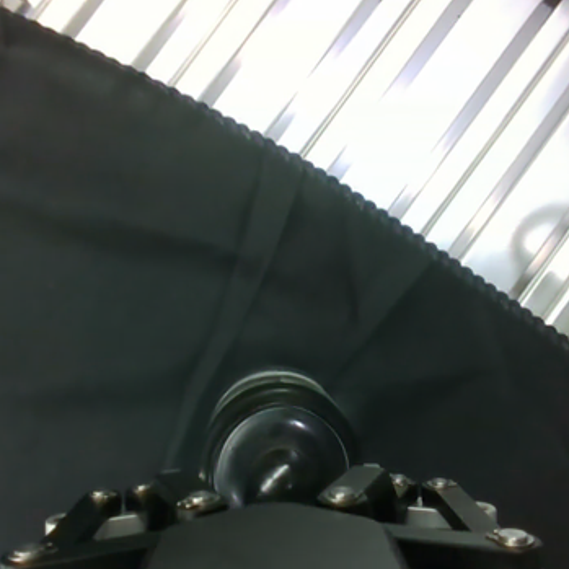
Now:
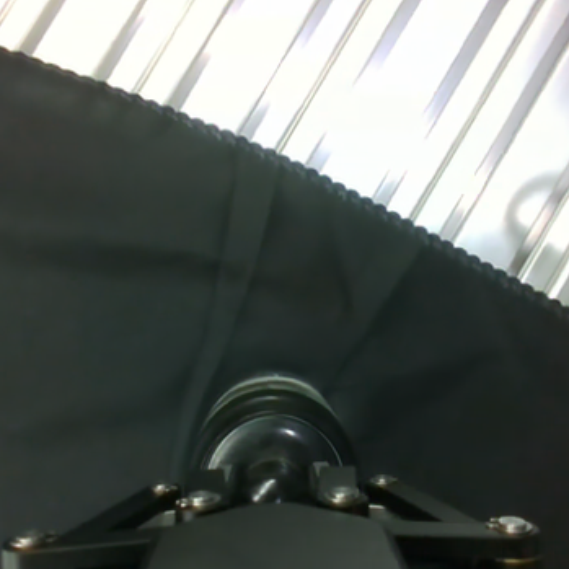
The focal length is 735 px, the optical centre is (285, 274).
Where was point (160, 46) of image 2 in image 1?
[199, 44]
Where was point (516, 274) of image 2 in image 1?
[516, 298]
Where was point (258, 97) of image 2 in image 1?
[286, 103]
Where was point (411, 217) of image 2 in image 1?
[423, 233]
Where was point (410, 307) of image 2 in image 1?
[412, 319]
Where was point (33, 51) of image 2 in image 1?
[76, 36]
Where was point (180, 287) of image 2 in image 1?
[195, 277]
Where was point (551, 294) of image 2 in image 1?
[548, 320]
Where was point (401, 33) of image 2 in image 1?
[431, 56]
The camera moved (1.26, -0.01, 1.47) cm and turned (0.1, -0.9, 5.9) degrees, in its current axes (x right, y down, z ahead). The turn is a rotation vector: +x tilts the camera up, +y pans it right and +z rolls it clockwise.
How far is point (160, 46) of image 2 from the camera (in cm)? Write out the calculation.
In image 1: (199, 44)
Lens distortion: small
Corrected for the turn = (199, 44) rotated by (-0.1, 0.9, -5.9) degrees = (188, 55)
Shift in x = 188 - 160 = 28 px
Pixels from centre = 188 - 285 = -97 px
Depth = (focal length * move right - pixels from centre * move ahead) / shift = (735 * 1.26 - (-97) * 1.47) / 28 = (926.1 - (-142.59)) / 28 = 1068.69 / 28 = 38.2 cm
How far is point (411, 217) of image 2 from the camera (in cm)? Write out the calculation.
In image 1: (423, 233)
Lens distortion: small
Corrected for the turn = (423, 233) rotated by (-0.1, 0.9, -5.9) degrees = (430, 220)
Shift in x = 430 - 411 = 19 px
Pixels from centre = 430 - 285 = 145 px
Depth = (focal length * move right - pixels from centre * move ahead) / shift = (735 * 1.26 - 145 * 1.47) / 19 = (926.1 - 213.15) / 19 = 712.95 / 19 = 37.5 cm
